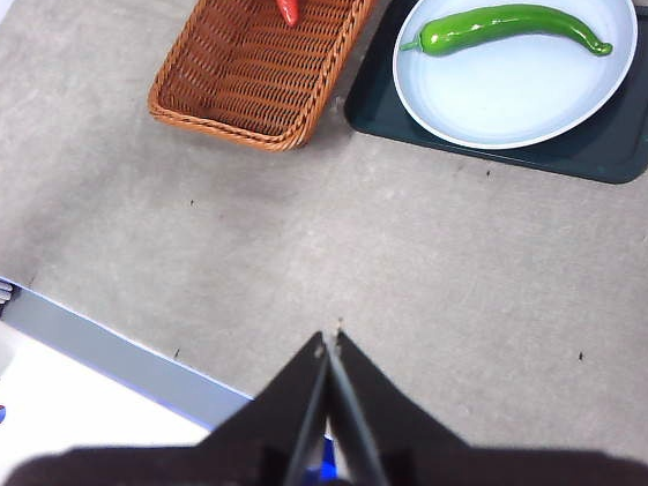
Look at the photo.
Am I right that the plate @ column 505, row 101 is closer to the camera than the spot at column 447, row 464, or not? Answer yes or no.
No.
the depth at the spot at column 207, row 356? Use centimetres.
Depth: 48.6 centimetres.
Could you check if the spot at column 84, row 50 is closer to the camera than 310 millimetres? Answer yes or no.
No.
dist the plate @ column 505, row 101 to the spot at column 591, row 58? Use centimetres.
Close to 7.6 centimetres.
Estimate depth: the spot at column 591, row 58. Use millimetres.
442 millimetres.
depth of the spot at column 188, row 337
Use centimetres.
49.9 centimetres, roughly.
